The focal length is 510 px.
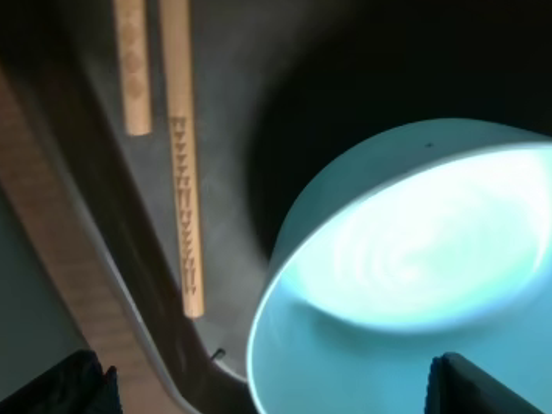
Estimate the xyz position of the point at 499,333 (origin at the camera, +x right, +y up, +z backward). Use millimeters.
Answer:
(81, -46, -186)

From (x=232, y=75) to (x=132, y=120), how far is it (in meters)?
0.030

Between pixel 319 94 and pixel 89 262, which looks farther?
pixel 89 262

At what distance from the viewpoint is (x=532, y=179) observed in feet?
0.519

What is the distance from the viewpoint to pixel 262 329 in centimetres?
13.6

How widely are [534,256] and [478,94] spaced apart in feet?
0.211

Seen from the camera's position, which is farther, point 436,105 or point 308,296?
point 308,296

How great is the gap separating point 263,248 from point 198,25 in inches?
2.88

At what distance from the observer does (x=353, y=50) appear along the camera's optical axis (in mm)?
138

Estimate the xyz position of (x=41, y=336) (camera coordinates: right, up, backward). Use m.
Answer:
(-0.076, -0.042, -0.160)

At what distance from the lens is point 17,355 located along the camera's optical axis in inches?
5.76

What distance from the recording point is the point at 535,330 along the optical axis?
0.587ft

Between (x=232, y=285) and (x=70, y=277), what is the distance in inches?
2.19

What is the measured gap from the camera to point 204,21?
13.0 centimetres

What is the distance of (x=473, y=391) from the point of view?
7.8cm

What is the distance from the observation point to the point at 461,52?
0.141 metres

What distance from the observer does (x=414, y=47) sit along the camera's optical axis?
0.139 m

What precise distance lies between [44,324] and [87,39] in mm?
93

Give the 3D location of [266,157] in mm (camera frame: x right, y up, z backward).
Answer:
(-3, 15, -152)

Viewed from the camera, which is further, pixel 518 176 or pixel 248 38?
pixel 518 176
